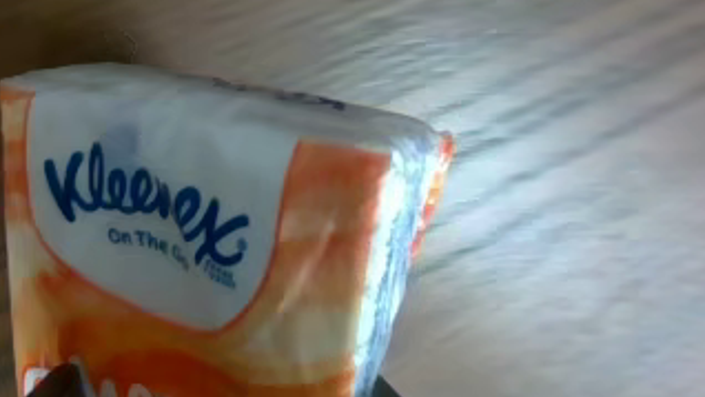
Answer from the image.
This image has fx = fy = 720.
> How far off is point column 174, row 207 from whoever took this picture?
Approximately 7.4 cm.
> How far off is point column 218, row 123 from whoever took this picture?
Approximately 7.1 cm.
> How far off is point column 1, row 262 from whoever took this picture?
Approximately 9.8 cm.
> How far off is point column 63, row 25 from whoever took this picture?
Approximately 9.3 cm.
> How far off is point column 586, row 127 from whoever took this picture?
Approximately 15.1 cm.
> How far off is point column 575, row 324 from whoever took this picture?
Approximately 16.7 cm.
